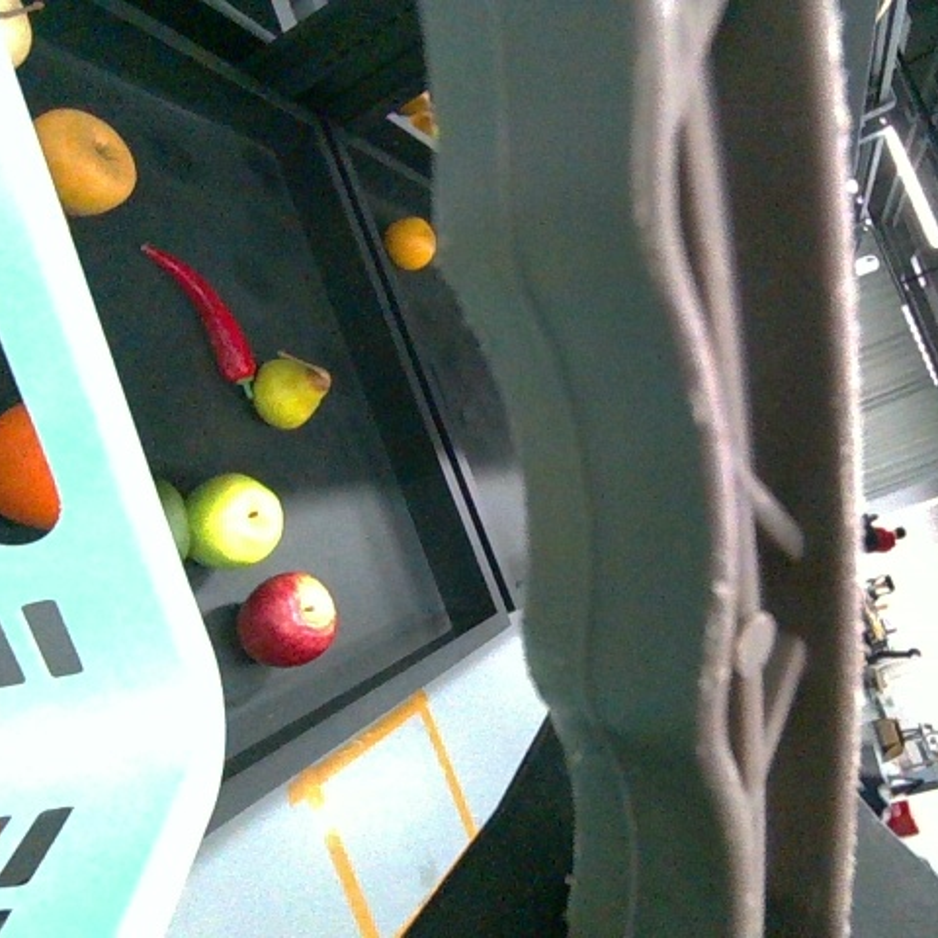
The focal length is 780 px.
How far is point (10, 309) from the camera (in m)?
0.186
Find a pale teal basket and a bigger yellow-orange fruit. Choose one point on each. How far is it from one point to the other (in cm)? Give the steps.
Pale teal basket: at (94, 751), depth ≈ 21.5 cm
Bigger yellow-orange fruit: at (90, 161), depth ≈ 61.4 cm
Difference in the image plane ≈ 41.4 cm
Depth difference = 61.4 − 21.5 = 39.9 cm
Straight-line distance = √(difference in the image plane² + depth difference²) = √(41.4² + 39.9²) = 57.5 cm
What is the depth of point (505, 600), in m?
1.001
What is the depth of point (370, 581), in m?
0.852
